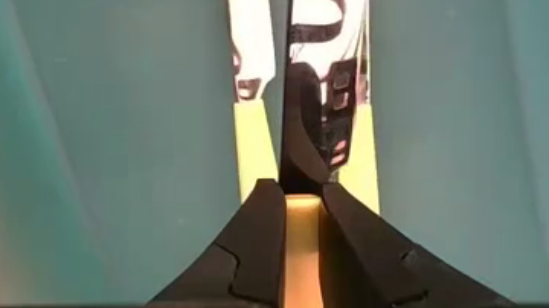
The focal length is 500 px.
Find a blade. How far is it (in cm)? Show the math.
Position in the image: (319, 81)
Edges: (290, 12), (365, 16)
Span in pixels = sqrt((365 - 290)^2 + (16 - 12)^2) = 75 px
True span: about 1.6 cm
Distance = focal length * true span / span in pixels = 500 * 1.6 / 75 = 10.7 cm
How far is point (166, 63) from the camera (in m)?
0.18
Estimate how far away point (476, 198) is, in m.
0.19
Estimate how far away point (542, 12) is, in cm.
17.7
